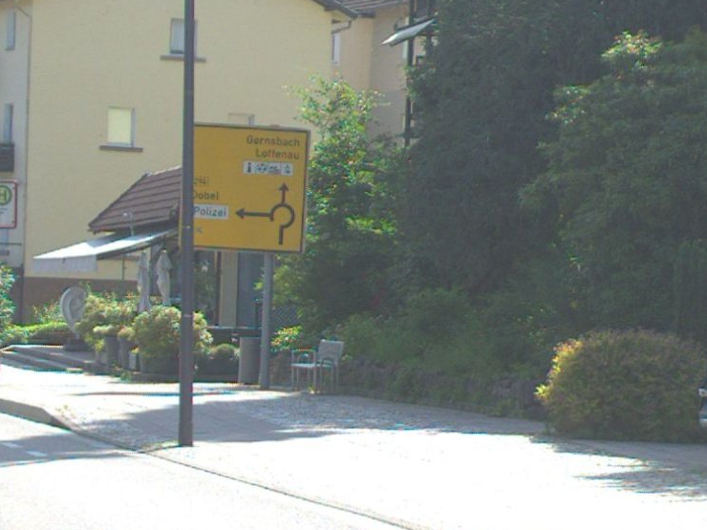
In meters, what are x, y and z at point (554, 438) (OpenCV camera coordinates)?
(2.09, 1.80, 34.13)

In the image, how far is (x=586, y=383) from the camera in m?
35.4

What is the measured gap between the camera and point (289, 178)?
51994 millimetres

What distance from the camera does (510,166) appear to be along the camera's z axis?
4455 cm

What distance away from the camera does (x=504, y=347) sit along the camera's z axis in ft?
147

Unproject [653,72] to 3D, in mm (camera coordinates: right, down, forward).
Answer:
(3794, -2424, 41415)

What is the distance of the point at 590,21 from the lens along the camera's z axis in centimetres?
4380

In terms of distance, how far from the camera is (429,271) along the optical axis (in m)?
51.4

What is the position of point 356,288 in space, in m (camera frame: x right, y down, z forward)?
(0.06, 0.40, 55.55)

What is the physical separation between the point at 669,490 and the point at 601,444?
6.44 metres

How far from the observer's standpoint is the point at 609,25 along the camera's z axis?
44.8 meters

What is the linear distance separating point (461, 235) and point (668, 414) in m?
16.5

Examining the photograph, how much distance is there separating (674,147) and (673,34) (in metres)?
2.59

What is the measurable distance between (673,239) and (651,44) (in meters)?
2.82

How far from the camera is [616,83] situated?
44.8m

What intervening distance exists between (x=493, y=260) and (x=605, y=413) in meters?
12.6

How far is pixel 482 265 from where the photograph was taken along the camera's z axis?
166ft
